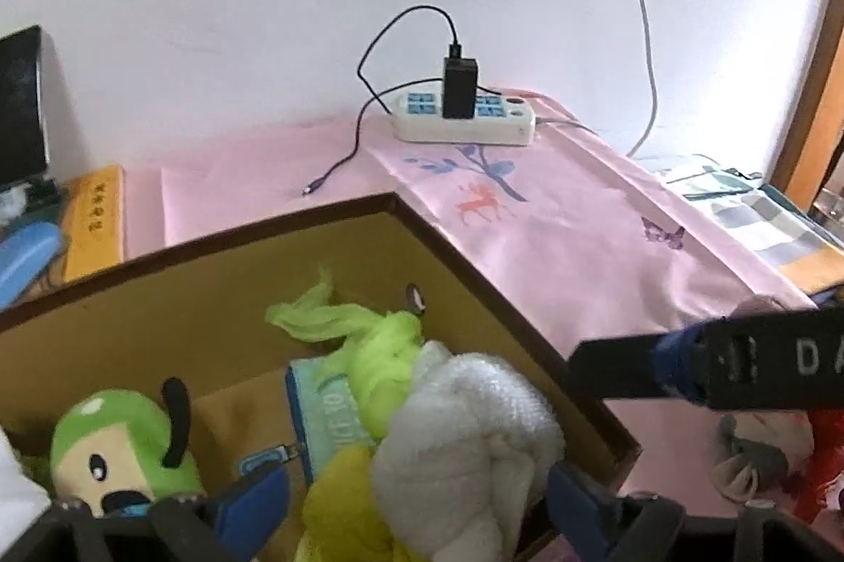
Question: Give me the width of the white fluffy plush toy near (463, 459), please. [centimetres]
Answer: 6.1

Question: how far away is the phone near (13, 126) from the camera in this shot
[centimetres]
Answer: 36.3

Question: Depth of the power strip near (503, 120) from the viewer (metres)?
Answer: 0.578

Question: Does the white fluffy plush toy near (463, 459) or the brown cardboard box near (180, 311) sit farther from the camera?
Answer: brown cardboard box

